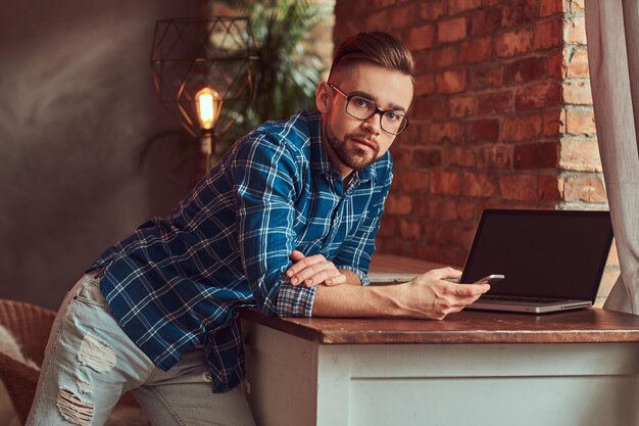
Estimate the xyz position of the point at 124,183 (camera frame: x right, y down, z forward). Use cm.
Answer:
(-111, -17, 561)

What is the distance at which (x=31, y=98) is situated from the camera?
5.43 m

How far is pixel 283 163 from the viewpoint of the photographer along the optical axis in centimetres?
210

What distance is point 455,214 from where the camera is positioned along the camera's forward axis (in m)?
3.38

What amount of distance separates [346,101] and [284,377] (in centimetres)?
61

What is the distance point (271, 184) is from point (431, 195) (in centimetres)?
159

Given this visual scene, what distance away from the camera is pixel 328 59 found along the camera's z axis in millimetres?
6223

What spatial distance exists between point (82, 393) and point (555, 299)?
1123 millimetres

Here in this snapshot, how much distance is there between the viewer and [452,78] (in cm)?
342

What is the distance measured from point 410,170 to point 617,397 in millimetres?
1739

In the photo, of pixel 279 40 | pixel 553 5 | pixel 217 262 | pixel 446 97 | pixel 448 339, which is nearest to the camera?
pixel 448 339

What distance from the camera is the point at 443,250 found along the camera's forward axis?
136 inches

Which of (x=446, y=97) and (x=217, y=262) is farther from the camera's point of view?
(x=446, y=97)

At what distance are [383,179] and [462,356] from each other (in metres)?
0.67

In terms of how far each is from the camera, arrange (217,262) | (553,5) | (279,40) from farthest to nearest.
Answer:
(279,40), (553,5), (217,262)

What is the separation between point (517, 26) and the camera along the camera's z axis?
3.04 meters

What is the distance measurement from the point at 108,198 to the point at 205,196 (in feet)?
11.4

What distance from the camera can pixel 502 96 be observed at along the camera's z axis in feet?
10.2

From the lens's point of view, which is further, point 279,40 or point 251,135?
point 279,40

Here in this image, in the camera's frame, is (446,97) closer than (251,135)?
No

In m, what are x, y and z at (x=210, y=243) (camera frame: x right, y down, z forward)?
(-0.24, 0.07, 2.21)

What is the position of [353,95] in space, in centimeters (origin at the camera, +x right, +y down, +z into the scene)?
(7, -25, 215)

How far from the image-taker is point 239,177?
6.84ft
